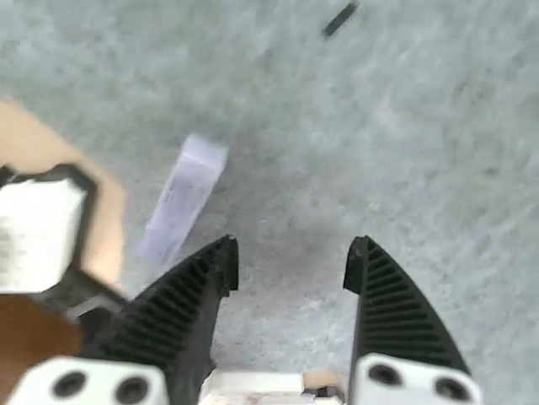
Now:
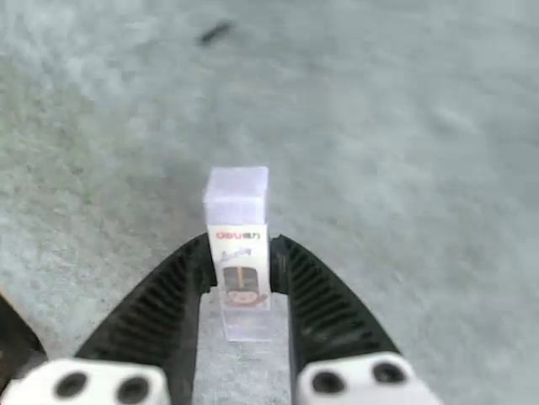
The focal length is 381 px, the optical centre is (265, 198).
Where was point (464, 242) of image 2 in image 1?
out of view
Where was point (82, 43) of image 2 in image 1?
[201, 75]
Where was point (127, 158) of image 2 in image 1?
[265, 172]
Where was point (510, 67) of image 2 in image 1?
out of view
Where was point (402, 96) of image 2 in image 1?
out of view
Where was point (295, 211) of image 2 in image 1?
[452, 172]
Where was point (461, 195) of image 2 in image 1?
out of view
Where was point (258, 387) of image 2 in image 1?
hidden
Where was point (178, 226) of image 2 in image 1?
[326, 222]
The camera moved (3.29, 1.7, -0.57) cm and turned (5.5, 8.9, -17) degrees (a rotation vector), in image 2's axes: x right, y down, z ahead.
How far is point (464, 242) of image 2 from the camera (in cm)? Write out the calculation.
Same point in image 1: out of view, so can't triangulate
Depth by eye ≈ 16.2 cm
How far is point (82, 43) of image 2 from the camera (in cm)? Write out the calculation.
Same point in image 1: (201, 75)
Lens distortion: small
With the camera's turn undone = (201, 75) rotated by (-5.5, -8.9, 17) degrees = (176, 89)
Parallax in x = 176 − 82 = 94 px
Pixels from centre = 176 − 265 = -89 px
Depth = (focal length × move right − pixels from centre × move ahead) / parallax = (381 × 3.29 − (-89) × (-0.57)) / 94 = (1253.49 − 50.73) / 94 = 1202.76 / 94 = 12.8 cm
